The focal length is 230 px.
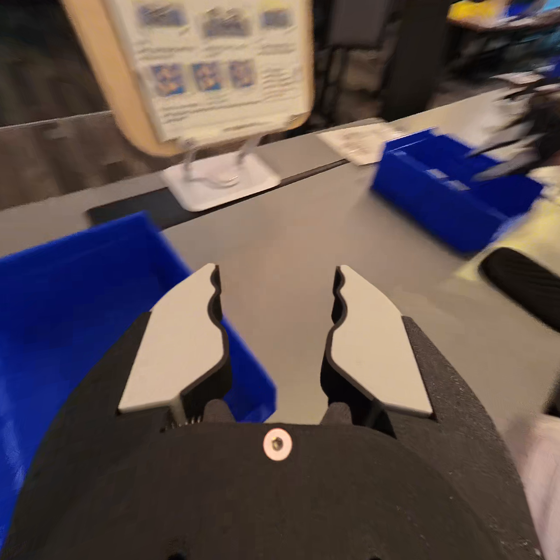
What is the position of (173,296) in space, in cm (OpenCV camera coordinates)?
(-4.4, 0.7, 9.8)

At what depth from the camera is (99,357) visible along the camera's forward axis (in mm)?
298

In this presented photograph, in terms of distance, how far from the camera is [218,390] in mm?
72

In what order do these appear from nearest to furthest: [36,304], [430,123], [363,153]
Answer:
[36,304], [363,153], [430,123]

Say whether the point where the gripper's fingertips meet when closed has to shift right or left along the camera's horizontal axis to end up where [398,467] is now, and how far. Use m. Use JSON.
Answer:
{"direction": "right", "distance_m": 0.024}

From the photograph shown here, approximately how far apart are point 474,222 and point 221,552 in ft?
1.849

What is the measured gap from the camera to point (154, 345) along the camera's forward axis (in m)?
0.076

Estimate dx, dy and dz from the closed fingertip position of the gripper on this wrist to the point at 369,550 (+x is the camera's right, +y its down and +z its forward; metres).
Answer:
(0.015, 0.051, -0.107)

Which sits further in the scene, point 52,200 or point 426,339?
point 52,200

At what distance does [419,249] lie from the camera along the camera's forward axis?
48.1cm

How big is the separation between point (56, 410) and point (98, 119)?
105.42 inches

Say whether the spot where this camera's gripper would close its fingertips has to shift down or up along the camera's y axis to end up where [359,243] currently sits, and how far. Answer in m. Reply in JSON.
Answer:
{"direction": "up", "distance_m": 0.066}

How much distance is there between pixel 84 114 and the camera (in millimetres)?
2053

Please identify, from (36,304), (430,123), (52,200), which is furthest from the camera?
(430,123)

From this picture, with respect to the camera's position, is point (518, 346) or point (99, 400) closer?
point (99, 400)

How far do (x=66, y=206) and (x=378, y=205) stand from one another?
25.22 inches

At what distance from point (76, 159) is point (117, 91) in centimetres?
196.8

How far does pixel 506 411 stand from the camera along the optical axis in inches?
12.56

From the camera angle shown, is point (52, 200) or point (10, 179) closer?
point (52, 200)

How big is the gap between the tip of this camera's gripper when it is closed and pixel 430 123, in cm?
119.0

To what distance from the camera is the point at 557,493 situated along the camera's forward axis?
262 millimetres

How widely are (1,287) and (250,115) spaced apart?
40.8 centimetres

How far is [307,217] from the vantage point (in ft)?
1.636

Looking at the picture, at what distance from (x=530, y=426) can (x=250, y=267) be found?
1.481 feet

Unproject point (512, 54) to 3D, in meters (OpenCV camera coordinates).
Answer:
(4.027, -3.900, 4.072)

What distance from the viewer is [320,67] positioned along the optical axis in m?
2.843

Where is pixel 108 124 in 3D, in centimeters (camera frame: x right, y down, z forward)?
(-145.2, -131.8, 199.4)
